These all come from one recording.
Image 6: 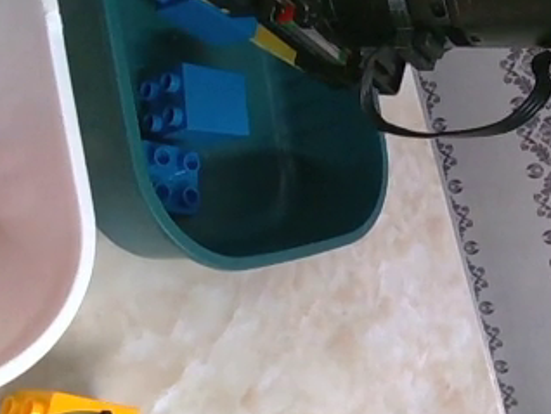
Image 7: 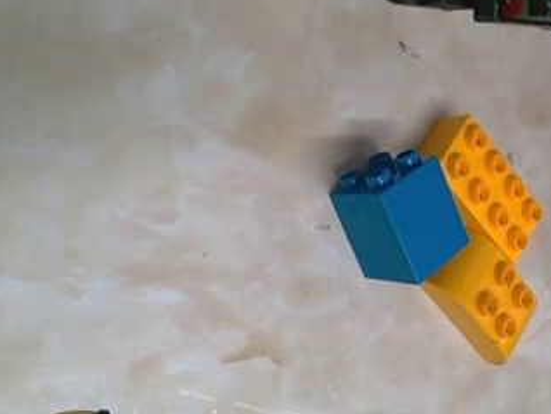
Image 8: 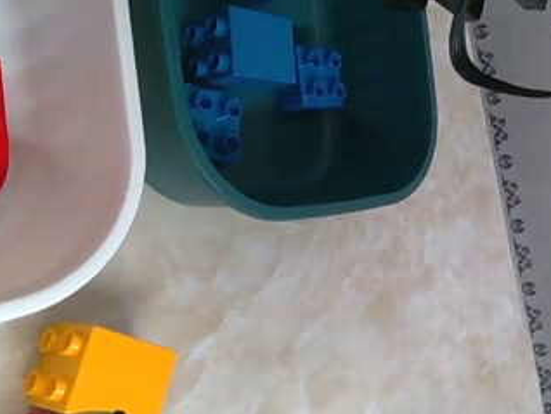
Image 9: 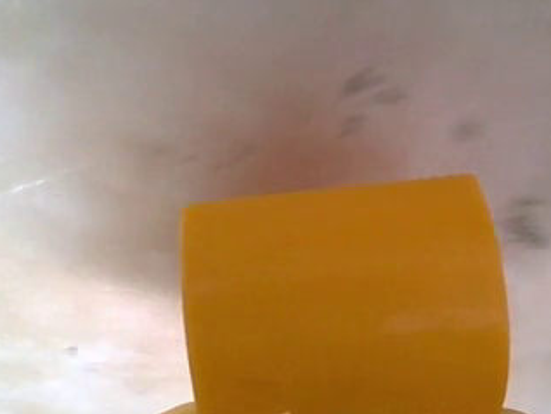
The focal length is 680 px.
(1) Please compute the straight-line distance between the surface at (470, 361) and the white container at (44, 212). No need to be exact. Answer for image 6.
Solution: ~15 inches
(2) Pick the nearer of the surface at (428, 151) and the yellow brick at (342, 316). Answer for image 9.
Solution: the yellow brick at (342, 316)
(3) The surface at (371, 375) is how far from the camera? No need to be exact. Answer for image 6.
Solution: ~17 inches
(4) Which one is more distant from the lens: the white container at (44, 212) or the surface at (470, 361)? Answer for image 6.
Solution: the surface at (470, 361)
